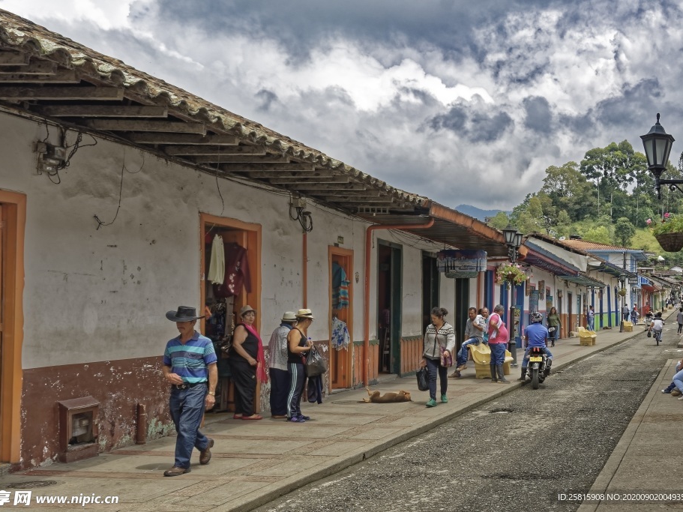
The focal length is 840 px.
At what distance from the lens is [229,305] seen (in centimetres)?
1207

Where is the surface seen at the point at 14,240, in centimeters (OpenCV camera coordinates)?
(-298, -14, 764)

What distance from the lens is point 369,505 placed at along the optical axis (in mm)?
6906

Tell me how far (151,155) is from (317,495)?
4.43 m

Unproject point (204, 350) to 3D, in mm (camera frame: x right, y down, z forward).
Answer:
(-1279, 881, 7805)

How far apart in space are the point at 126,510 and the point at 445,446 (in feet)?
14.9

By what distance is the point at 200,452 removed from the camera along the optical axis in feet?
27.2

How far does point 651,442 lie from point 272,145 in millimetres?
5468

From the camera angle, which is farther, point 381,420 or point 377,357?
point 377,357

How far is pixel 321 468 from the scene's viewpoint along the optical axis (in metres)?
8.09

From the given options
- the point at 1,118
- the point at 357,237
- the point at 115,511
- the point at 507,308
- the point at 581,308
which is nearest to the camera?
the point at 115,511

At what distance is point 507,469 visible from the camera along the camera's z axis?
835 centimetres

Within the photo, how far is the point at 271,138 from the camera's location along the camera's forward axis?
29.3 feet

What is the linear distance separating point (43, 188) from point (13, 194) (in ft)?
1.38

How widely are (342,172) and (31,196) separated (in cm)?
414

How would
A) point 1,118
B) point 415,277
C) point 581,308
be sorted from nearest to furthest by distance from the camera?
point 1,118 < point 415,277 < point 581,308

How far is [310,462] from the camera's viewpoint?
841cm

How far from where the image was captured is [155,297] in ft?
32.1

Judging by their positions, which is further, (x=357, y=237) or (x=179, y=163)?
(x=357, y=237)

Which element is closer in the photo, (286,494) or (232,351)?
(286,494)

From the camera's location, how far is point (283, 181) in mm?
11979

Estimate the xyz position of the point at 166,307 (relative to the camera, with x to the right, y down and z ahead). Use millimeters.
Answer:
(-2086, 618, 9999)

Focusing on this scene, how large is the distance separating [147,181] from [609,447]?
6.12m
